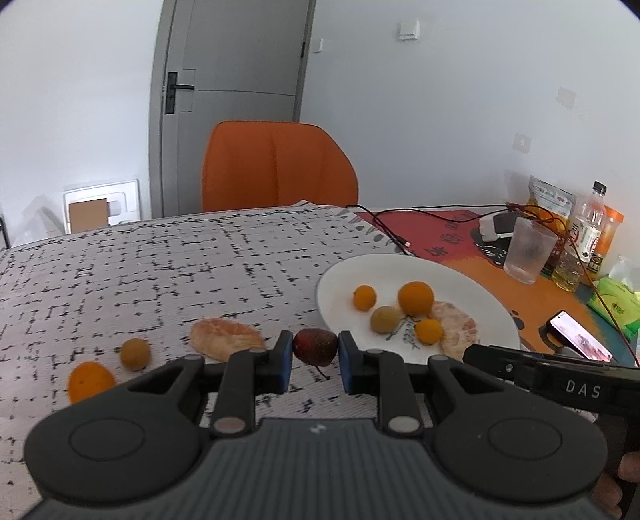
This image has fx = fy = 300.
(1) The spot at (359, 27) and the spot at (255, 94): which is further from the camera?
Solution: spot at (255, 94)
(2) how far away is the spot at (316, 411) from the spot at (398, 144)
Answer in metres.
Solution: 1.08
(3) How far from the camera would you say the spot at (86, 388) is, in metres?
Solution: 0.14
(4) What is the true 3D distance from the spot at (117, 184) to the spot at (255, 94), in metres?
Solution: 0.91
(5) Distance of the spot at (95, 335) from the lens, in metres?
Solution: 0.21
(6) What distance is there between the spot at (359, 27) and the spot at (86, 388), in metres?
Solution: 1.56
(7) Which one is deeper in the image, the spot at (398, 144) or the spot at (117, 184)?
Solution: spot at (117, 184)
